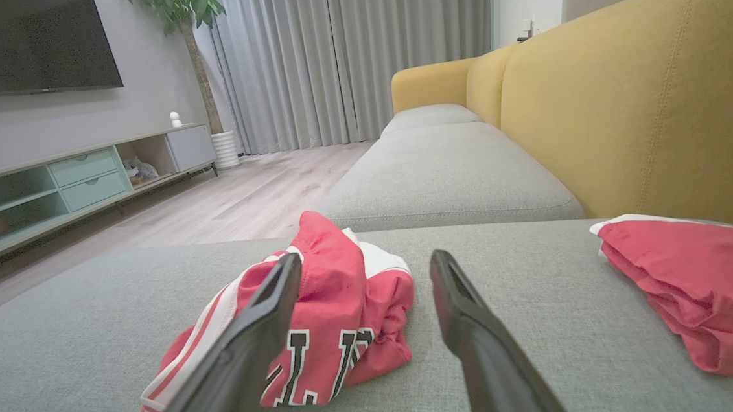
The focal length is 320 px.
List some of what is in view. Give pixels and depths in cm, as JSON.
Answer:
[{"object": "garment", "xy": [316, 327], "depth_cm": 18.8}]

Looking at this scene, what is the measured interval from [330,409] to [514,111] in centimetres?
132.6

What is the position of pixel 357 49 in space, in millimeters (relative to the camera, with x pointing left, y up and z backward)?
(99, 1645, -3523)

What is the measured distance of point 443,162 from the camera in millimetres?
826

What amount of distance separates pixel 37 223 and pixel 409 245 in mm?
2245

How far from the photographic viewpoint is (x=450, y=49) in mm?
3394

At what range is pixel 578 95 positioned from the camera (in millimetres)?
711

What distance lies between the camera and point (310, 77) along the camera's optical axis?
3.684 metres

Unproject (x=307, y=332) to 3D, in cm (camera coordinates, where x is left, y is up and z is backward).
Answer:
(3.6, -7.7, -18.6)

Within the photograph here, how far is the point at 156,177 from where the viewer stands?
2.508 m

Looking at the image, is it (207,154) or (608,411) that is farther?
(207,154)

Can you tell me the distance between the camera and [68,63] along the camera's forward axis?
2082mm

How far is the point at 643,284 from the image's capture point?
25.0 cm

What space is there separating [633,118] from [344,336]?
1.978 feet

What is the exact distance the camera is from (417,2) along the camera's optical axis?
3305 millimetres

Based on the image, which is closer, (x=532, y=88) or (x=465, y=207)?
(x=465, y=207)

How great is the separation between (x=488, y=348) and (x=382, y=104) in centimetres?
377.4

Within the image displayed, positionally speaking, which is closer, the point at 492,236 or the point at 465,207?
the point at 492,236
